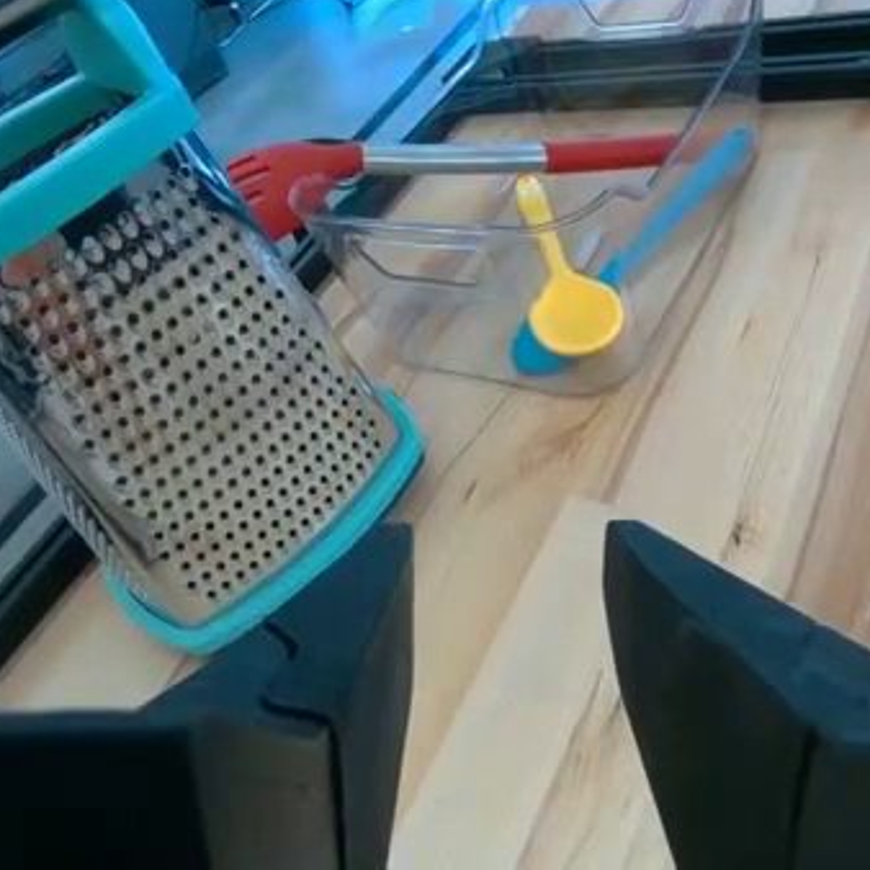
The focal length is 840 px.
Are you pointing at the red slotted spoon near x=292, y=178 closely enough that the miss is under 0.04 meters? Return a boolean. false
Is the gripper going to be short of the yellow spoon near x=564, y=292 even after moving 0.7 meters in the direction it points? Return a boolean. false
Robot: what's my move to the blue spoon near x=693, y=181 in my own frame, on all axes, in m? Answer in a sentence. I can touch the blue spoon near x=693, y=181 with my fingertips by moving 0.127 meters to the right, 0.020 meters up and 0.375 meters forward.
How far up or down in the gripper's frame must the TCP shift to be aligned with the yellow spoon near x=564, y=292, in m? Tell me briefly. Move 0.029 meters down.
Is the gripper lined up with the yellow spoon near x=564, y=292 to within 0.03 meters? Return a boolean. false
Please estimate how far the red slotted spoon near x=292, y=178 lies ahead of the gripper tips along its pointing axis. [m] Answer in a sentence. Measured along the approach axis, the fingertips are short of the red slotted spoon near x=292, y=178 by 0.349 meters.
